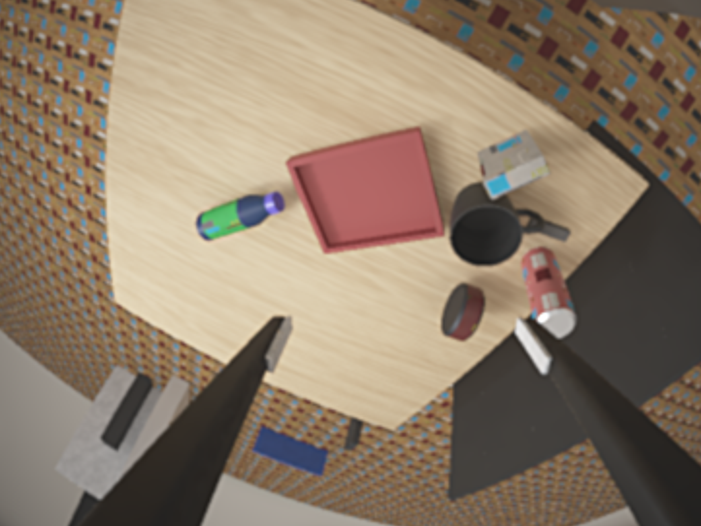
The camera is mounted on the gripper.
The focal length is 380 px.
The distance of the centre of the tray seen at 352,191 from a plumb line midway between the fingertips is 0.153 m.
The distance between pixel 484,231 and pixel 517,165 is 0.155 m.
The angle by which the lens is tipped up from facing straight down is 41 deg.
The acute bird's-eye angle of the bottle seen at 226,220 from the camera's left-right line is 24 deg.
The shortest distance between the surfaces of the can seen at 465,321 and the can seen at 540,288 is 0.061 m.
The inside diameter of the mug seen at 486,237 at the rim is 0.084 m.
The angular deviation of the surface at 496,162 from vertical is 0 deg.
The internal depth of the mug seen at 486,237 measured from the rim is 0.071 m.
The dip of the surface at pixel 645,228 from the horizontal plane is 90 deg.
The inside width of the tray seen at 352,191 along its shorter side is 0.132 m.
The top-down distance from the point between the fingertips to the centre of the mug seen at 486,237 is 0.161 m.
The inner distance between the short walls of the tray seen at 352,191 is 0.159 m.
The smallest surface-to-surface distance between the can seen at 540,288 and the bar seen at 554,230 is 0.021 m.
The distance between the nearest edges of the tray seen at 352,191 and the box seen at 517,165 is 0.061 m.
